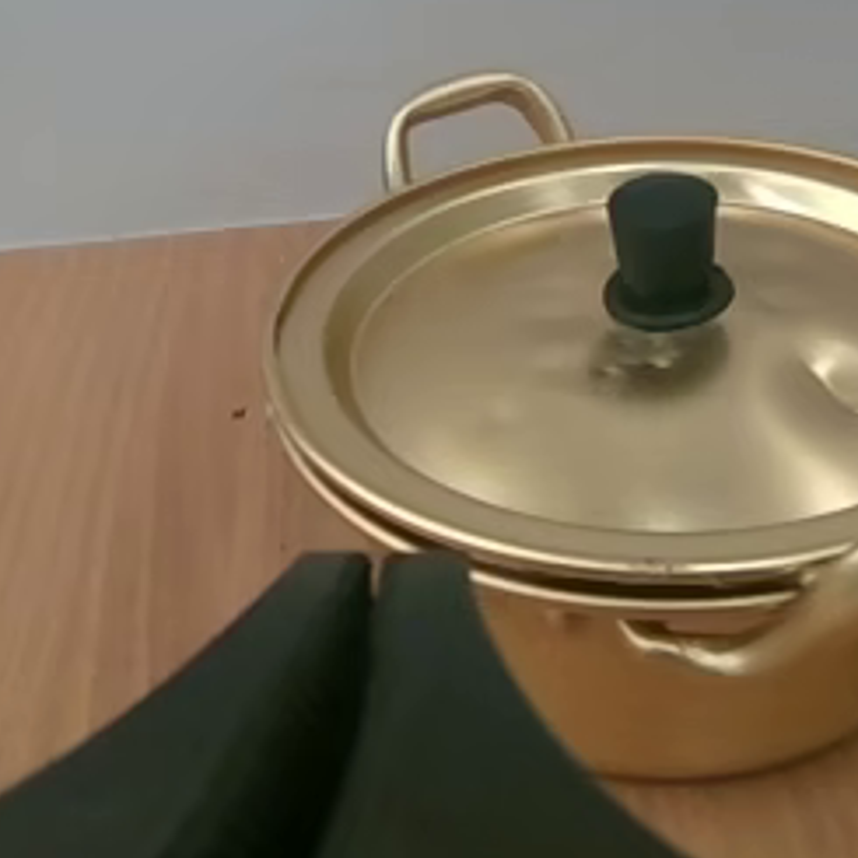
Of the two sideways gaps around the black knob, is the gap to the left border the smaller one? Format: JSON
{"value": "no"}
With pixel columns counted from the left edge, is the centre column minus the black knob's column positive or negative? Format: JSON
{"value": "negative"}
